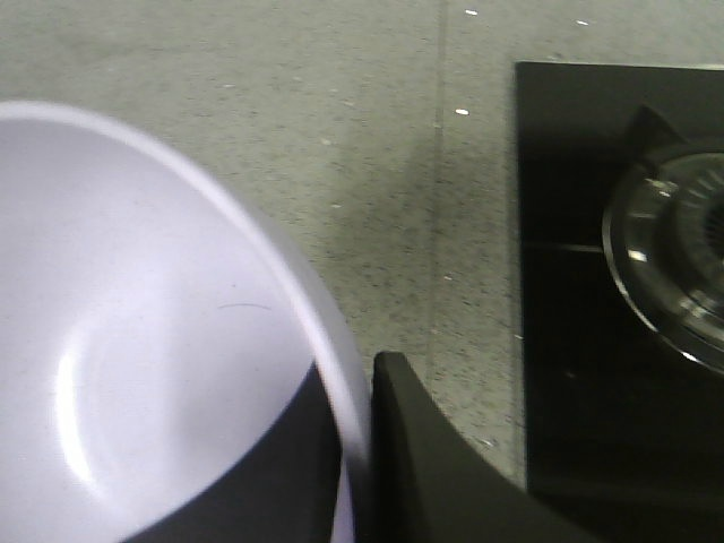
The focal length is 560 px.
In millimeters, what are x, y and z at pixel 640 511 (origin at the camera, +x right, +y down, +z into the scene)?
(165, 153, 331)

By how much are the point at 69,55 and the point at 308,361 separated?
516 millimetres

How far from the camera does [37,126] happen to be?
0.365 feet

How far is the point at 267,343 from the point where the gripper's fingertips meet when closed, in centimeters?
2.9

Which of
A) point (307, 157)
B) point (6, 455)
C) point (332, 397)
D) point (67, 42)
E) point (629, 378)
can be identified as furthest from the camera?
point (67, 42)

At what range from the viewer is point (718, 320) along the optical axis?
364mm

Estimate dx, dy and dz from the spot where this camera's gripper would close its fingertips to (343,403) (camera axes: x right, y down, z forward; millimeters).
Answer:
(-3, -6, -30)

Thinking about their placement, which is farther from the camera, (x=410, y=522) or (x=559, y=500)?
(x=559, y=500)

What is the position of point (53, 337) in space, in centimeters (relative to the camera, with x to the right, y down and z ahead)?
(-8.2, 2.2, 14.9)

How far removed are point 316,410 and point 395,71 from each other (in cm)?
44.1

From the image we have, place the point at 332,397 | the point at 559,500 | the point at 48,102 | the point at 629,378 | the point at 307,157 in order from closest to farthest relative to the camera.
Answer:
the point at 332,397, the point at 559,500, the point at 629,378, the point at 307,157, the point at 48,102

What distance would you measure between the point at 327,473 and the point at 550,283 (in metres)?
0.35

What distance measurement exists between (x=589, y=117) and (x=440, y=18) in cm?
16.5

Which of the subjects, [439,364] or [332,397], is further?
[439,364]

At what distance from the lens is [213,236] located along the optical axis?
0.14 m

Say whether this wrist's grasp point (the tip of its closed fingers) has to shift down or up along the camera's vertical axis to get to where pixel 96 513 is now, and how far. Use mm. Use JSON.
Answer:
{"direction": "down", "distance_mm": 37}

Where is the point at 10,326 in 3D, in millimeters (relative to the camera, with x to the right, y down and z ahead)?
(-91, 19, 145)

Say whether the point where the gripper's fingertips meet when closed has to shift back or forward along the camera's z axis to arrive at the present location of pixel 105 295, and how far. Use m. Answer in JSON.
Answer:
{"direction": "forward", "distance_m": 0.028}

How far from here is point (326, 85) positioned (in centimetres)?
48.7

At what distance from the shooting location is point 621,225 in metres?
0.40

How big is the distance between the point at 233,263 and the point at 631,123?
16.19 inches

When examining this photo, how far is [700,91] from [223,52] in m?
0.41

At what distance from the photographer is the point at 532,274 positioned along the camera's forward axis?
399 millimetres

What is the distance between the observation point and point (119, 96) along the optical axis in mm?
497

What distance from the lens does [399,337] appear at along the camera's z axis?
1.263 ft

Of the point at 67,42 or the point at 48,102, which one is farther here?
the point at 67,42

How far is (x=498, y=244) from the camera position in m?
0.41
